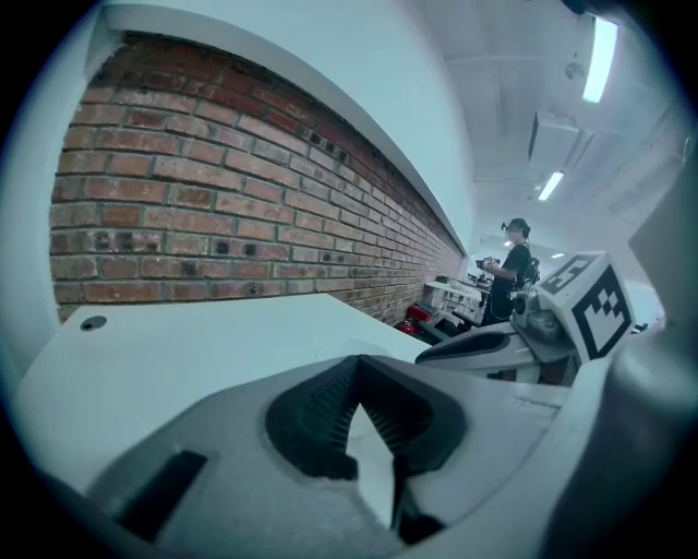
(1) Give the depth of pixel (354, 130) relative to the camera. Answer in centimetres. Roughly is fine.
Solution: 55
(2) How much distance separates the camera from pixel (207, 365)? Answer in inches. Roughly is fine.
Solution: 8
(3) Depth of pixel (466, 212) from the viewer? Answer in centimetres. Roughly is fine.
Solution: 218
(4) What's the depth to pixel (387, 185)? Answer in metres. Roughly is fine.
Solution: 0.82
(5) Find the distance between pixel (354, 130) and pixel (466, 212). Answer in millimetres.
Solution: 2452
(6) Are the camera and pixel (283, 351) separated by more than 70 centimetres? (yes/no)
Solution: no
